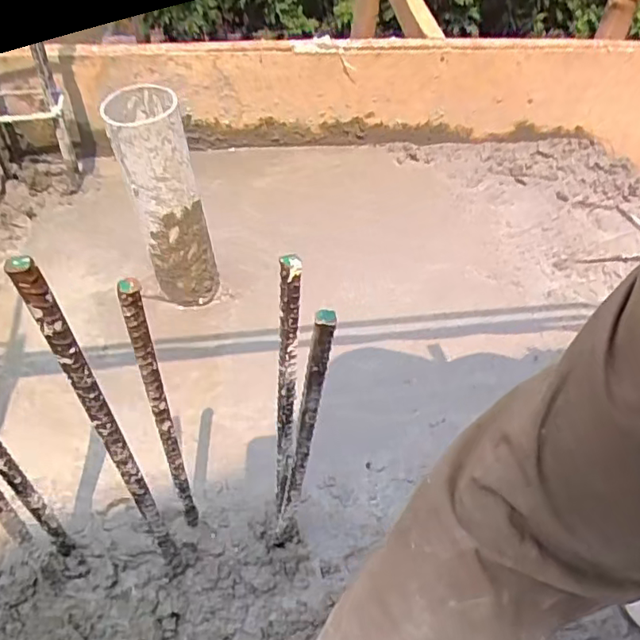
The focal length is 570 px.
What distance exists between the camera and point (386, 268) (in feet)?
2.668

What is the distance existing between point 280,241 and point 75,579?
0.530m

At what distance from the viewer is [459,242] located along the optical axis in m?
0.891

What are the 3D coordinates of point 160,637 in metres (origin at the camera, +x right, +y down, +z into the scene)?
(-0.132, 0.263, 0.471)

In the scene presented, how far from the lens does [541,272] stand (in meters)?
0.881

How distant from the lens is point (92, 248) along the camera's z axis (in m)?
0.815

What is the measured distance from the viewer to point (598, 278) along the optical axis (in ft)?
2.992

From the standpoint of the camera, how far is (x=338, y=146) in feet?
3.413

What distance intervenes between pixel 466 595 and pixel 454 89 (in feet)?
3.031

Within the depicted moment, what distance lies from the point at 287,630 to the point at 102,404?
287 millimetres

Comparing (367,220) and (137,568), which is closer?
(137,568)

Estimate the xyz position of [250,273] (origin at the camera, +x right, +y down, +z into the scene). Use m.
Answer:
(-0.097, -0.065, 0.794)

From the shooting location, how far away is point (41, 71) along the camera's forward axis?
76.3 cm

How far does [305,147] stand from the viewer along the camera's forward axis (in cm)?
100.6

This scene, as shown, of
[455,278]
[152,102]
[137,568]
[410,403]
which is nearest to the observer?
[137,568]

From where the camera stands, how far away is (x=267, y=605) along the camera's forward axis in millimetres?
493

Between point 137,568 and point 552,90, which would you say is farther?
point 552,90

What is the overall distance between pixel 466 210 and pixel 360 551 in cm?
63.7

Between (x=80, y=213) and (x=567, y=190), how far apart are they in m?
0.859

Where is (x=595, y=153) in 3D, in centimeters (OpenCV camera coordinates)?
(54.2, -32.8, 111.8)

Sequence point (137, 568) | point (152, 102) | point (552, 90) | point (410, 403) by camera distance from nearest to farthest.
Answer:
point (137, 568) → point (152, 102) → point (410, 403) → point (552, 90)

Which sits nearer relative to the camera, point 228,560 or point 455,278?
point 228,560

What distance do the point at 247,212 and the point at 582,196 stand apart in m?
0.633
